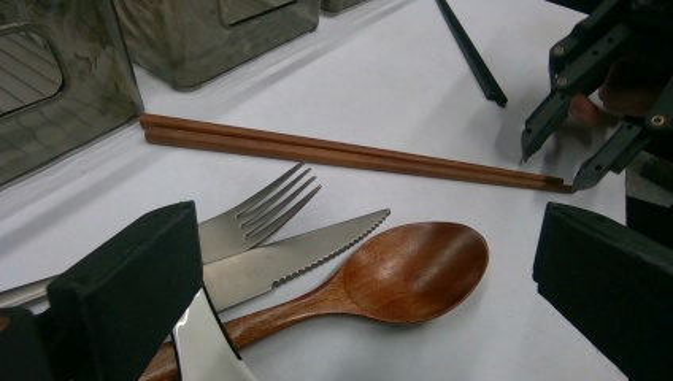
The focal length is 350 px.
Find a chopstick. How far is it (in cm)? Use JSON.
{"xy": [169, 130], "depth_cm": 18.2}
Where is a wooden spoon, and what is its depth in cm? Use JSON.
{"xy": [411, 273], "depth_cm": 14.1}
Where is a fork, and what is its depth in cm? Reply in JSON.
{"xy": [238, 227], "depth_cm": 15.3}
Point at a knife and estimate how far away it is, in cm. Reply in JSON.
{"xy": [243, 275], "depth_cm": 13.8}
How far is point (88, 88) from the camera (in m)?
0.158
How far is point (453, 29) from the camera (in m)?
0.349
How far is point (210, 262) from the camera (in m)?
0.140
